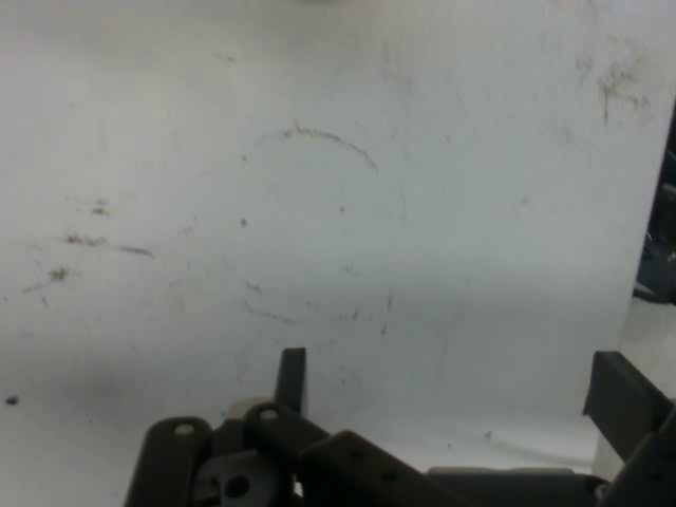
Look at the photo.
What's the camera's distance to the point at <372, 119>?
336 mm, roughly.
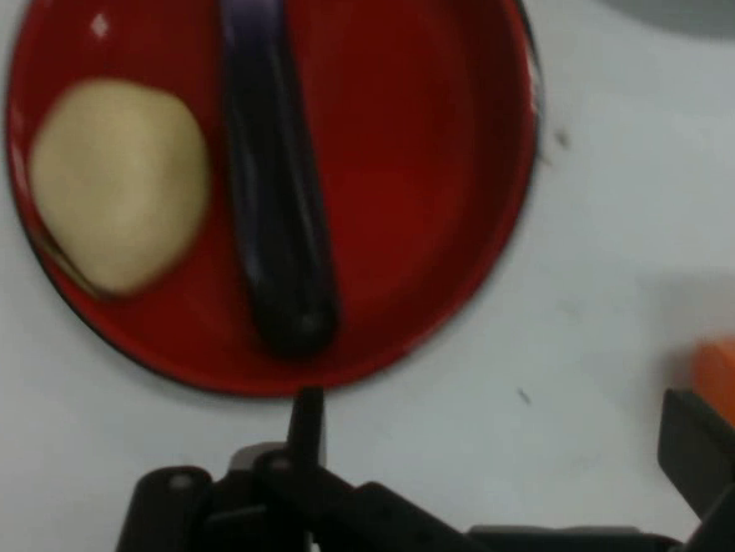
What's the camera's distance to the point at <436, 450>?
346 mm, roughly.
